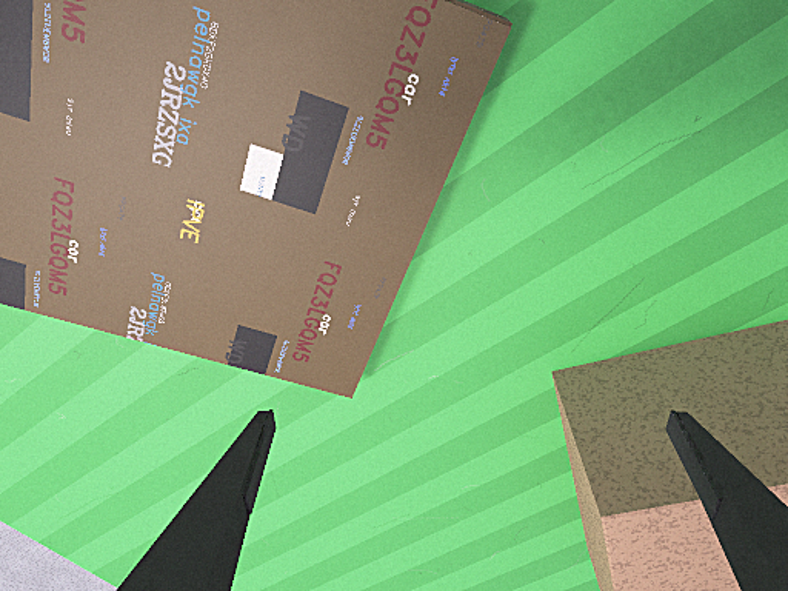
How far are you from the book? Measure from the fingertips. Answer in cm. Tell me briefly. About 11.6 centimetres straight-line.
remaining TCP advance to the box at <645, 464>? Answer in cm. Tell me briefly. Approx. 5.1 centimetres.
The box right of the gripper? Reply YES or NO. YES
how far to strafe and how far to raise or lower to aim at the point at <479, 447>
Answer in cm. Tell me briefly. I'd say 2.1 centimetres right and 11.8 centimetres down.
